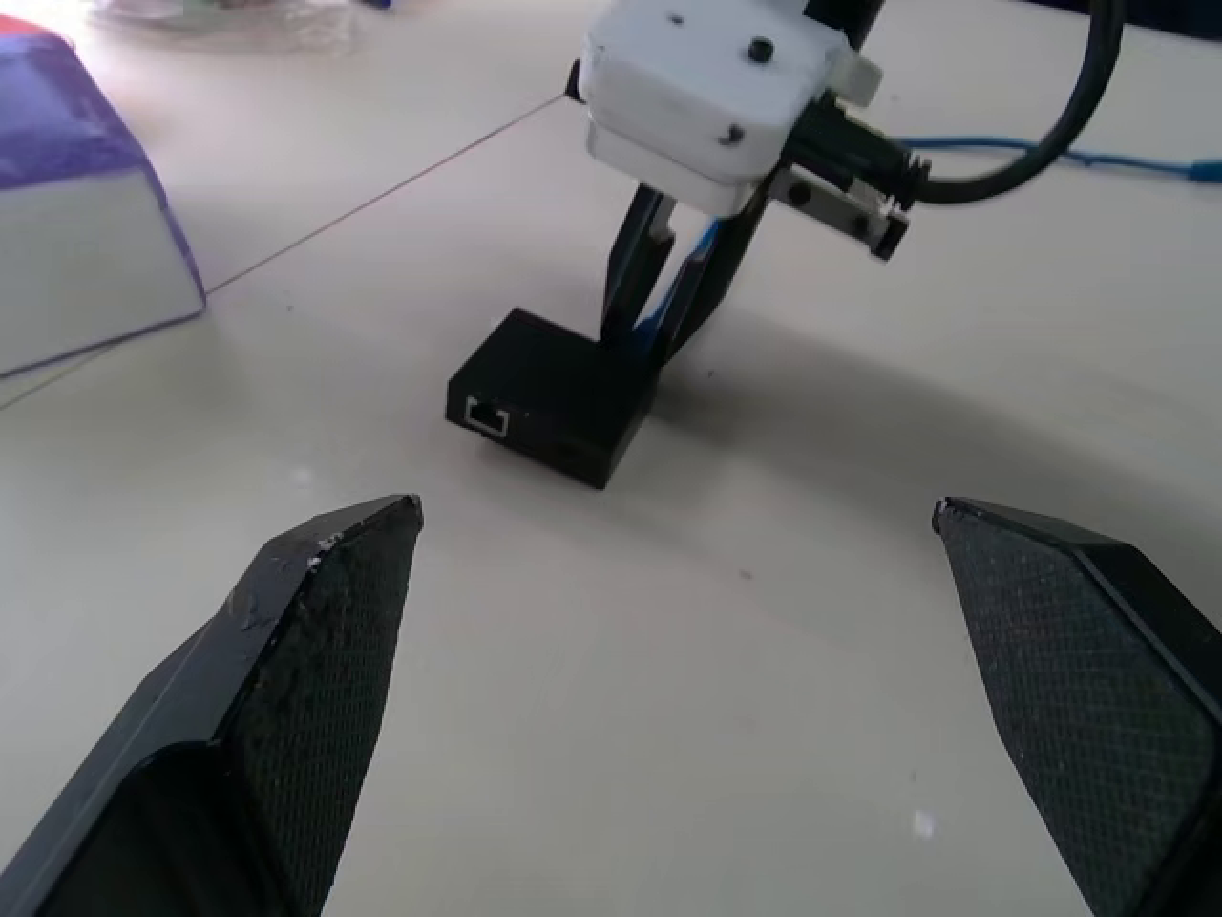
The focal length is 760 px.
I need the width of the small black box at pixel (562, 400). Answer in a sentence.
To grasp the small black box at pixel (562, 400), the gripper must open about 0.054 meters.
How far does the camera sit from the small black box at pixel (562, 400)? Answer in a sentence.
The small black box at pixel (562, 400) is at a depth of 0.218 meters.
